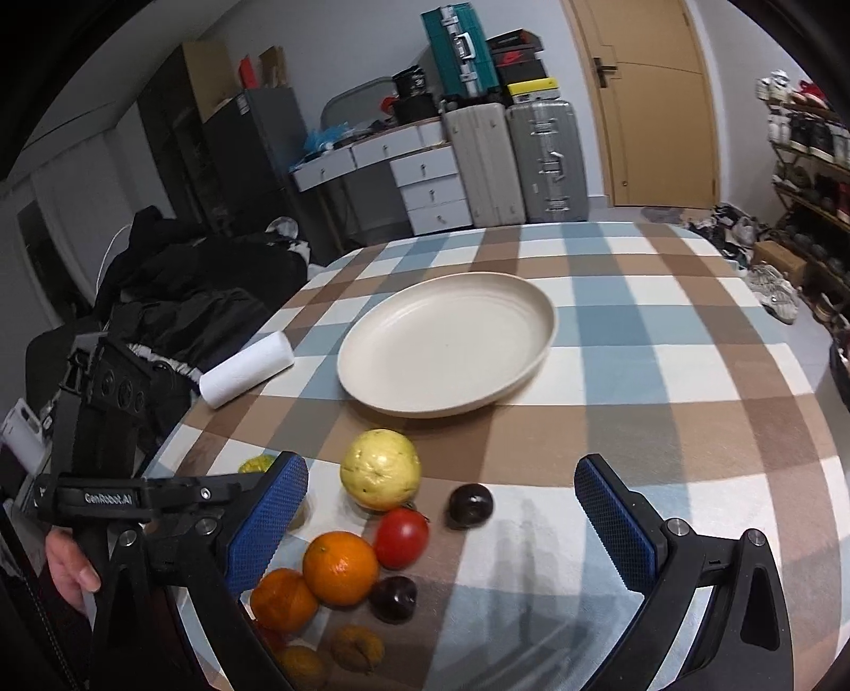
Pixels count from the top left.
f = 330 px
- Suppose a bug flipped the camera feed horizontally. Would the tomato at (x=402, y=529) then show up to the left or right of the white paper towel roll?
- left
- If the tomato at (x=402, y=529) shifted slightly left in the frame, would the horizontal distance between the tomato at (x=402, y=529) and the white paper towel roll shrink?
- yes
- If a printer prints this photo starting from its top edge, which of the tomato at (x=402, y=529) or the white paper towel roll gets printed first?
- the white paper towel roll
